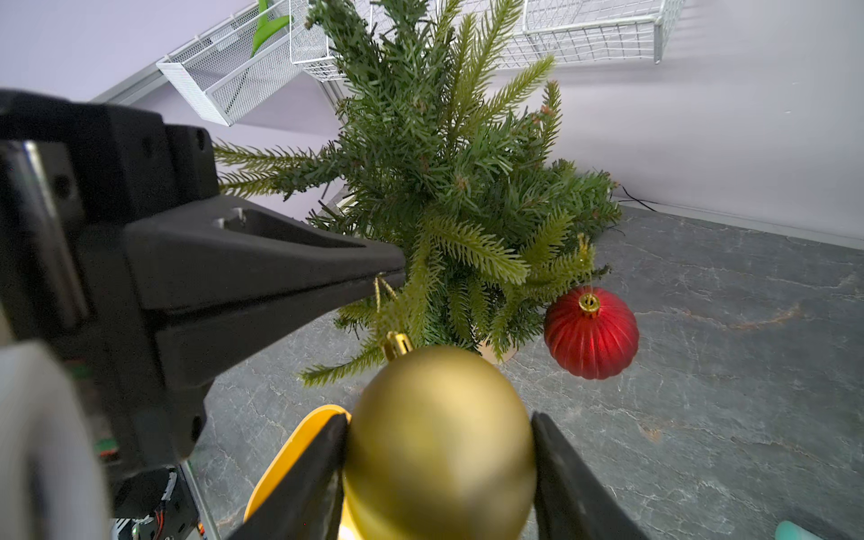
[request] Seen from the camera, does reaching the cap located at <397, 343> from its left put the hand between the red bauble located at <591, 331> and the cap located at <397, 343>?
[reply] No.
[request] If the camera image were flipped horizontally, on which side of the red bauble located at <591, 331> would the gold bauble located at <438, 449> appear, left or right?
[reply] Right.
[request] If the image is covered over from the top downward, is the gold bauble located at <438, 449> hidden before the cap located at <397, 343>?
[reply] No.
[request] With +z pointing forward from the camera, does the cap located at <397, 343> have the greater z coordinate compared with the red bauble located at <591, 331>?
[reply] No.
